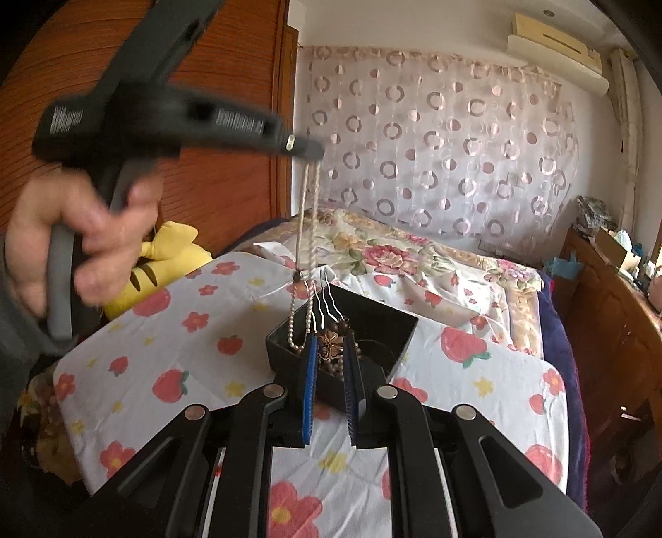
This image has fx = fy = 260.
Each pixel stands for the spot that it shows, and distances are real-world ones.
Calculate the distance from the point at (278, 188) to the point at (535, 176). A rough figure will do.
approximately 179 cm

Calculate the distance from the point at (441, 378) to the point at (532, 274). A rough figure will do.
approximately 113 cm

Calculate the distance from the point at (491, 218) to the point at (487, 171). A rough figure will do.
approximately 36 cm

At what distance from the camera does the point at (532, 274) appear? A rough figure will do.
approximately 98 cm

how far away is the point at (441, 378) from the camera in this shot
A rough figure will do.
approximately 28 cm

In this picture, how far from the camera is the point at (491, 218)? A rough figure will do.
approximately 162 cm

